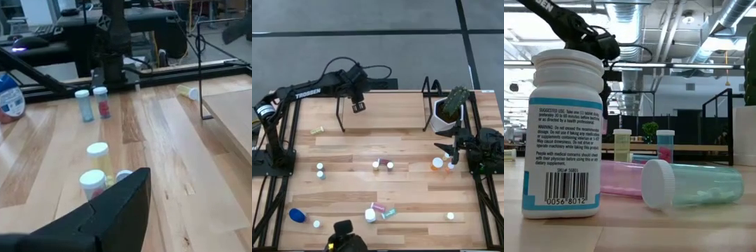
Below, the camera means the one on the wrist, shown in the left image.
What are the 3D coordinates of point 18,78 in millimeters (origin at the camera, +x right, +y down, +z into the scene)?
(-274, -123, 807)

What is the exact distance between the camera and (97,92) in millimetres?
598

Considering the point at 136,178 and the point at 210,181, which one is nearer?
the point at 136,178

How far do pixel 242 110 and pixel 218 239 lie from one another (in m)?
0.238

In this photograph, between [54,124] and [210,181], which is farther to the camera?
[54,124]

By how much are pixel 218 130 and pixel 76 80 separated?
0.464 m

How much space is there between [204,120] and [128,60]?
38.4 centimetres

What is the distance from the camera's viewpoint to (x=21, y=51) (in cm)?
109.3

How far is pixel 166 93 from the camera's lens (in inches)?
27.38

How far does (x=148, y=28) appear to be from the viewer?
1.062 meters

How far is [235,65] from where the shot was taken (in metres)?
0.764

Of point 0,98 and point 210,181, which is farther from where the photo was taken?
point 0,98

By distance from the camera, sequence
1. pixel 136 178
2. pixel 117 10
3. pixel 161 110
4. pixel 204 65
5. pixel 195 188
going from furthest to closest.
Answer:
pixel 204 65 > pixel 117 10 > pixel 161 110 > pixel 195 188 > pixel 136 178

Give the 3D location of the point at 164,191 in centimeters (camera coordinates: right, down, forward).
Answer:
(5.1, 8.6, 36.2)

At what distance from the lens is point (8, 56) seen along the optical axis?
0.723m

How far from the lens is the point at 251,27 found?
0.361 m

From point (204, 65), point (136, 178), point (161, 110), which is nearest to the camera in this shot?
point (136, 178)

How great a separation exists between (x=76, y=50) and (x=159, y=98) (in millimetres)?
505

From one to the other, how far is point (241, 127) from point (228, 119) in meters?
0.033

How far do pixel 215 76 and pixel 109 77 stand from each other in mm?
290

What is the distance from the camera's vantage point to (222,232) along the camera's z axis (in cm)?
27.9

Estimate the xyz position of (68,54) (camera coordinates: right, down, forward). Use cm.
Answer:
(-20.2, -26.1, 109.2)

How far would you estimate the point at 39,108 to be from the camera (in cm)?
72.6
